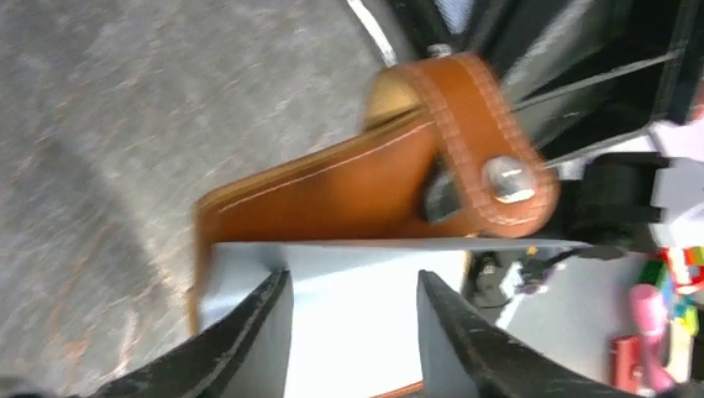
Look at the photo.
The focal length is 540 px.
1. Guess how far the spot at column 528, row 136 is from the lens.
0.151 meters
2. Given the spot at column 661, row 230 and the spot at column 147, row 268, return the one closer to the camera.
the spot at column 147, row 268
3. How much greater is the camera distance to the spot at column 616, row 156 than to the spot at column 30, row 52?
0.197 meters
